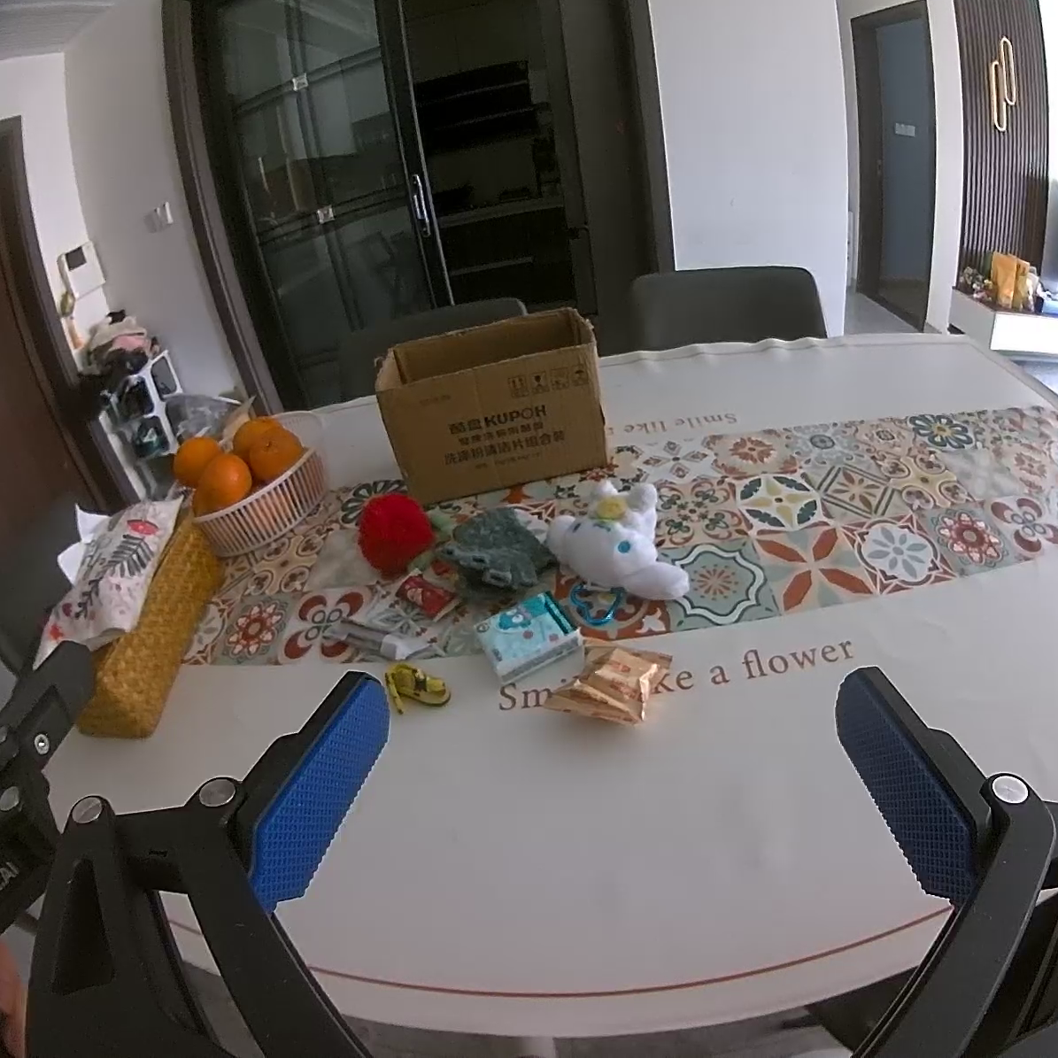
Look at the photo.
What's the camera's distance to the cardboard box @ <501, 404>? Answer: 54.2cm
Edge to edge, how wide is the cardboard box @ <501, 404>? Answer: 22.6cm
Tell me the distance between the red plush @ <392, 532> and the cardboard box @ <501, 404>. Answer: 16.9cm
